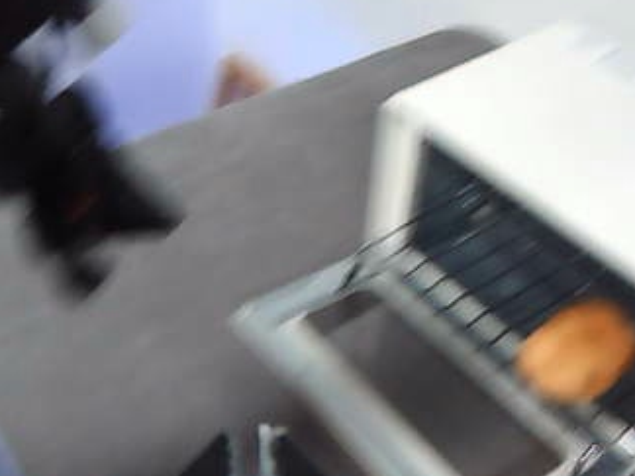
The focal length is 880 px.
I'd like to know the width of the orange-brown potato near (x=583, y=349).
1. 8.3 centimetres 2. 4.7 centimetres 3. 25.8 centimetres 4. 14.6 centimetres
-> 1
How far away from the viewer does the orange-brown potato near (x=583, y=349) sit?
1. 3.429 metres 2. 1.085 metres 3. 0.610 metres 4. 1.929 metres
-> 3
